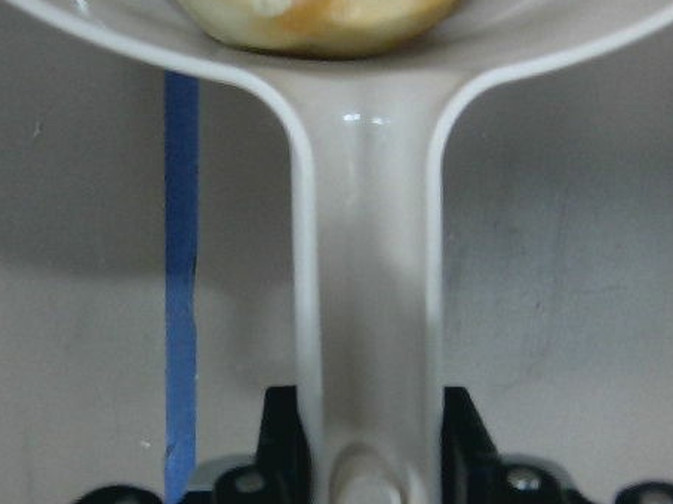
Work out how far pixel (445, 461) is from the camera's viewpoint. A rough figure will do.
From where the picture was taken, pixel (445, 461) is about 136 mm away.

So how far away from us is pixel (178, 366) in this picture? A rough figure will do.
Pixel (178, 366) appears at a camera distance of 223 mm.

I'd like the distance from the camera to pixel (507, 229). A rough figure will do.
Looking through the camera, pixel (507, 229) is about 235 mm away.

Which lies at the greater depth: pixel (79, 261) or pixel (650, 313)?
When pixel (79, 261) and pixel (650, 313) are compared by camera distance, the farther is pixel (650, 313).

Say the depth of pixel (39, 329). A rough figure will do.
The range from the camera to pixel (39, 329) is 213 mm.

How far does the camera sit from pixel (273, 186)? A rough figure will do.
Relative to the camera, pixel (273, 186) sits at a depth of 219 mm.

